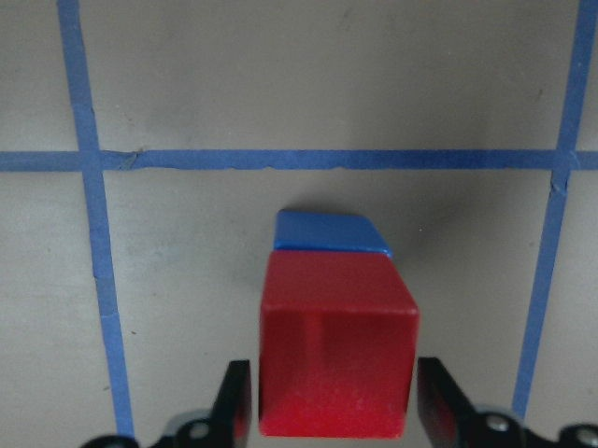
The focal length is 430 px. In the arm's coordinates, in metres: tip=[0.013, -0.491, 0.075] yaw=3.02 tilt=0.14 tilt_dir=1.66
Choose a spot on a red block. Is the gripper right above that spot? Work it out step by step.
Red block: pixel (341, 313)
Where the gripper would land: (333, 383)
Gap right in the picture ≈ 0.000 m
Gap up in the picture ≈ 0.039 m
Picture right, in the arm's axes = (cos(yaw), sin(yaw)) = (cos(3.02), sin(3.02)) = (-0.993, 0.121)
Picture up, in the arm's axes = (-sin(yaw), cos(yaw)) = (-0.121, -0.993)
Move = gap right * picture right + gap up * picture up = 0.000 * (-0.993, 0.121) + 0.039 * (-0.121, -0.993) = (-0.005, -0.039) m
Goal = tip + move = (0.013, -0.491) + (-0.005, -0.039) = (0.008, -0.530) m
Length of the move = sqrt((-0.005)^2 + (-0.039)^2) = 0.039 m
Lined up (within 0.02 m)? 0.039 >= 0.02, so no
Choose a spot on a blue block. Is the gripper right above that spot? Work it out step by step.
Blue block: pixel (302, 231)
Where the gripper would land: (333, 383)
Gap right in the picture ≈ -0.010 m
Gap up in the picture ≈ 0.048 m
Picture right, in the arm's axes = (cos(yaw), sin(yaw)) = (cos(3.02), sin(3.02)) = (-0.993, 0.121)
Picture up, in the arm's axes = (-sin(yaw), cos(yaw)) = (-0.121, -0.993)
Move = gap right * picture right + gap up * picture up = -0.010 * (-0.993, 0.121) + 0.048 * (-0.121, -0.993) = (0.004, -0.049) m
Goal = tip + move = (0.013, -0.491) + (0.004, -0.049) = (0.017, -0.540) m
Length of the move = sqrt(0.004^2 + (-0.049)^2) = 0.049 m
Lined up (within 0.02 m)? 0.049 >= 0.02, so no
